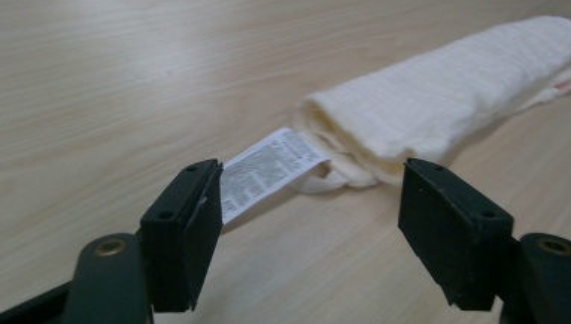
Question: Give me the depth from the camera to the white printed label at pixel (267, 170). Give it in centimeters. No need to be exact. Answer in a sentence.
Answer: Measured from the camera, the white printed label at pixel (267, 170) is 17 centimeters away.

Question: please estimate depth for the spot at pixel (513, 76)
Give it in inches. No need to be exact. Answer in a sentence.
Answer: The z-distance from the camera to the spot at pixel (513, 76) is 10 inches.

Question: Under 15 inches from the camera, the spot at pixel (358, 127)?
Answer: yes

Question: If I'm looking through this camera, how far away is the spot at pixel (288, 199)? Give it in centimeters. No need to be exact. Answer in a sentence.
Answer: The range from the camera to the spot at pixel (288, 199) is 16 centimeters.

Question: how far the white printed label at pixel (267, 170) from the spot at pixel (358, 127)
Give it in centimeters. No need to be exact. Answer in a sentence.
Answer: Going straight from the white printed label at pixel (267, 170) to the spot at pixel (358, 127) covers 6 centimeters.

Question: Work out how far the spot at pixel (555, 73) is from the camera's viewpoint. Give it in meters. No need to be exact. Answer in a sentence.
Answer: The depth of the spot at pixel (555, 73) is 0.29 meters.

